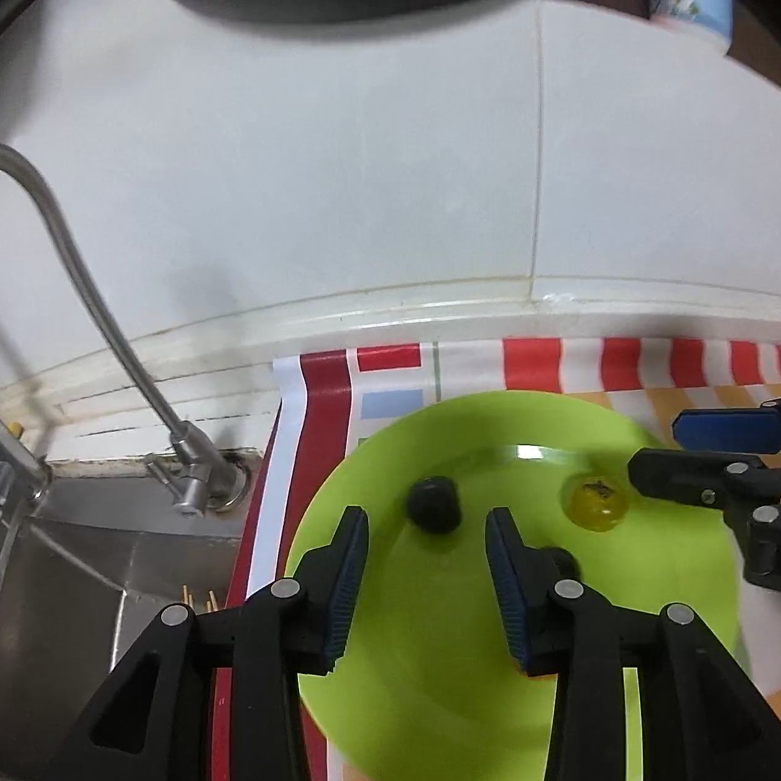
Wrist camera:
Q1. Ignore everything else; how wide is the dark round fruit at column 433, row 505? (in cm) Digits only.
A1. 2.6

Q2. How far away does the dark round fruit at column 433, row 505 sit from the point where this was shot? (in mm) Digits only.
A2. 173

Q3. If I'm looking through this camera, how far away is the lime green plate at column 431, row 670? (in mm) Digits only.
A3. 140

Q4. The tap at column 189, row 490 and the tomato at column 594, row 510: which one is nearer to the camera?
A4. tomato

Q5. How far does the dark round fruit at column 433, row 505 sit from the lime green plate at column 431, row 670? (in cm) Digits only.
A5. 7.6

